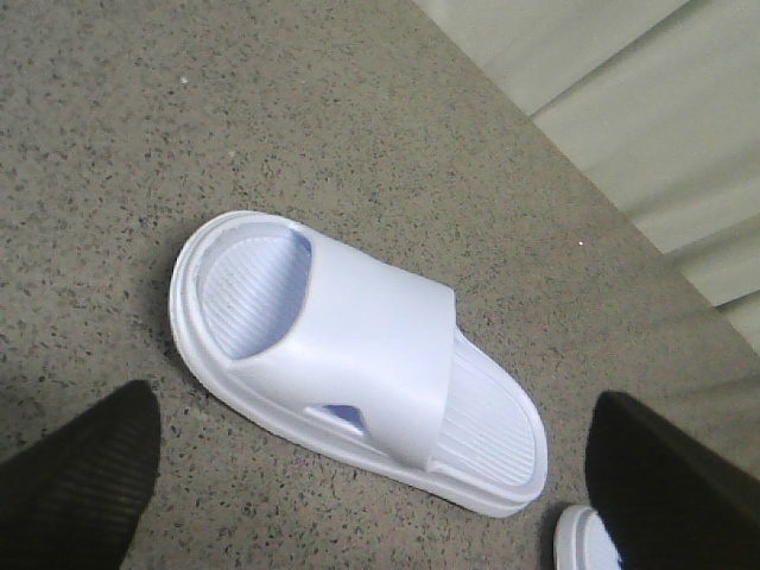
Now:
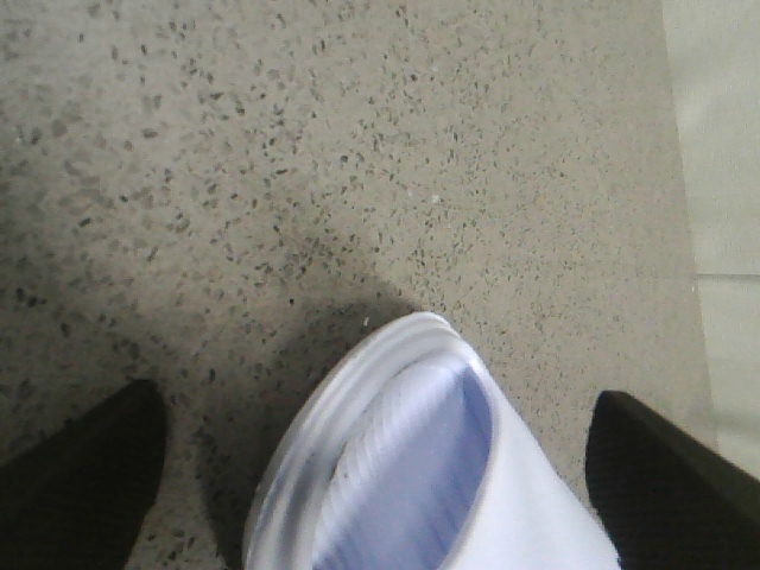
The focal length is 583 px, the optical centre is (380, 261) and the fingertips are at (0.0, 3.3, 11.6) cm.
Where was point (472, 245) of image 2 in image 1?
[280, 170]
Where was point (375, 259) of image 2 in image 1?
[205, 202]
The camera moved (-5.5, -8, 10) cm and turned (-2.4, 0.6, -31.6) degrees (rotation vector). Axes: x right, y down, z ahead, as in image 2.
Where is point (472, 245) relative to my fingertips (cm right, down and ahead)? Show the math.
Match in image 1: (280, 170)
Lens distortion: small
With the camera's turn undone = (280, 170) rotated by (2.4, -0.6, 31.6) degrees = (343, 105)
Disparity in y = 105 - 245 = -140 px
Pixels from centre = 105 - 261 = -156 px
Depth = (focal length * move down - pixels from centre * move ahead) / disparity = (583 * (-8) - (-156) * 10) / (-140) = (-4664 - (-1560)) / (-140) = -3104 / (-140) = 22.2 cm
Right of the camera = (x - centre x) * depth / focal length = (472 - 380) * 22.2 / 583 = 3.5 cm
Down from the camera = (y - centre y) * depth / focal length = (245 - 261) * 22.2 / 583 = -0.6 cm
Offset = (right, down, depth) - fingertips = (3.5, -0.6, 22.2) - (0.0, 3.3, 11.6) = (3.5, -3.9, 10.6) cm
Is that point where the fingertips would close? no
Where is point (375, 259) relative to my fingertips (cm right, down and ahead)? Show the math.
Match in image 1: (205, 202)
Lens distortion: small
With the camera's turn undone = (205, 202) rotated by (2.4, -0.6, 31.6) degrees = (261, 92)
Disparity in y = 92 - 259 = -167 px
Pixels from centre = 92 - 261 = -169 px
Depth = (focal length * move down - pixels from centre * move ahead) / disparity = (583 * (-8) - (-169) * 10) / (-167) = (-4664 - (-1690)) / (-167) = -2974 / (-167) = 17.8 cm
Right of the camera = (x - centre x) * depth / focal length = (375 - 380) * 17.8 / 583 = -0.2 cm
Down from the camera = (y - centre y) * depth / focal length = (259 - 261) * 17.8 / 583 = -0.1 cm
Offset = (right, down, depth) - fingertips = (-0.2, -0.1, 17.8) - (0.0, 3.3, 11.6) = (-0.2, -3.4, 6.2) cm
Is that point where the fingertips would close? no
